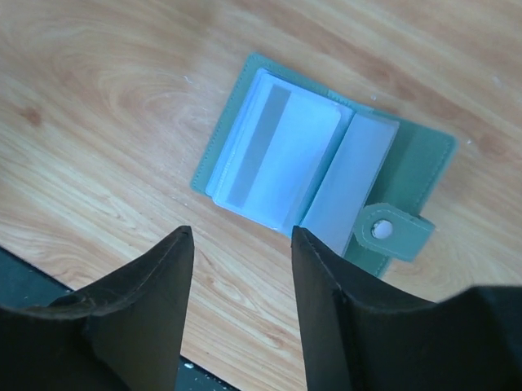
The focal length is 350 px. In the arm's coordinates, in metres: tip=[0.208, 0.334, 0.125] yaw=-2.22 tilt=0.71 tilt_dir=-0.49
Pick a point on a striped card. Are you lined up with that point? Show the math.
Striped card: pixel (270, 155)
Where the gripper would land, going straight down: (254, 195)
Offset right in the image ~ 0.011 m
Offset up in the image ~ 0.027 m
Image right, in the arm's axes = (cos(yaw), sin(yaw)) = (cos(-2.22), sin(-2.22)) = (-0.605, -0.797)
Image up, in the arm's axes = (-sin(yaw), cos(yaw)) = (0.797, -0.605)
Move = offset right * image right + offset up * image up = 0.011 * (-0.605, -0.797) + 0.027 * (0.797, -0.605) = (0.015, -0.025) m
Goal = tip + move = (0.208, 0.334) + (0.015, -0.025) = (0.223, 0.309) m
Distance to move = sqrt(0.015**2 + (-0.025)**2) = 0.029 m
Lined up (within 0.02 m)? 0.029 >= 0.02, so no
